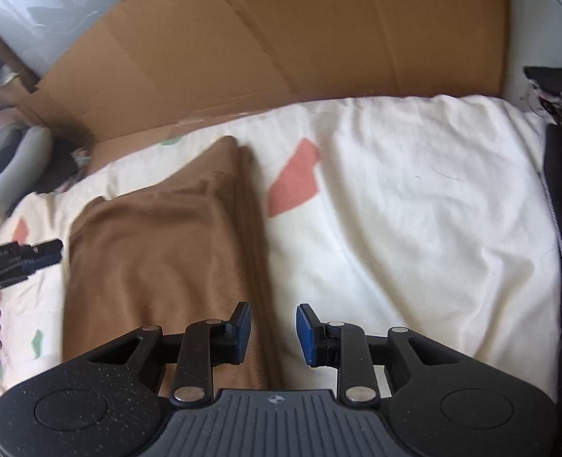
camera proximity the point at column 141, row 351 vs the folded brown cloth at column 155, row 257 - the point at column 141, row 351
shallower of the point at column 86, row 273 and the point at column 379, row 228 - the point at column 379, row 228
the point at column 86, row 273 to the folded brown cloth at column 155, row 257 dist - 123 mm
